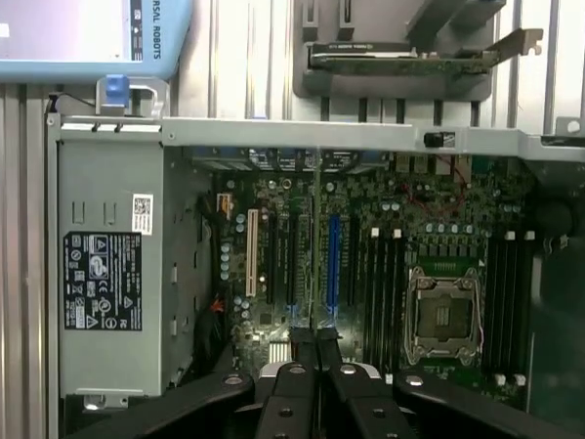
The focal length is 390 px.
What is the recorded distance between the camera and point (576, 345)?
0.33 metres

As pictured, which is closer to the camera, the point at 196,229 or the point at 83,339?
the point at 83,339

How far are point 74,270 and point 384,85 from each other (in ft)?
1.07

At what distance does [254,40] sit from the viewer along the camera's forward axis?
1.314 ft

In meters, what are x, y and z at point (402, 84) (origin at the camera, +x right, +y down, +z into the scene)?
(0.114, -0.139, 0.393)

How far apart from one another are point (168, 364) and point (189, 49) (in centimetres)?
30.9

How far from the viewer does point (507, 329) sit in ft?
1.29

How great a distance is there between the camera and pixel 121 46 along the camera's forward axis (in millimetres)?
373

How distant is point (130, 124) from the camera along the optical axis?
0.789ft

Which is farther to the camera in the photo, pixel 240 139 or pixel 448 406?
pixel 240 139

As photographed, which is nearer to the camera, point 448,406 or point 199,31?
point 448,406

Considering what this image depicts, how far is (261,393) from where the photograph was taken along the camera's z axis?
0.10 meters

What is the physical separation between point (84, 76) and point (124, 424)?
383 millimetres

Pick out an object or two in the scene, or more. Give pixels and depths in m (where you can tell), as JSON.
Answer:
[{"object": "processor socket", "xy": [440, 314], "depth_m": 0.392}, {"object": "ram", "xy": [317, 255]}]

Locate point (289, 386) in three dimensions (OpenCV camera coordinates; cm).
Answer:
(-0.1, 4.3, 9.7)

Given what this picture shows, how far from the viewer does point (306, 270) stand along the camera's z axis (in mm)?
393

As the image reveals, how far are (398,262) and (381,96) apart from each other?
0.567 feet

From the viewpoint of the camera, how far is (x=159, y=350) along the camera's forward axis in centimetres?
25.1
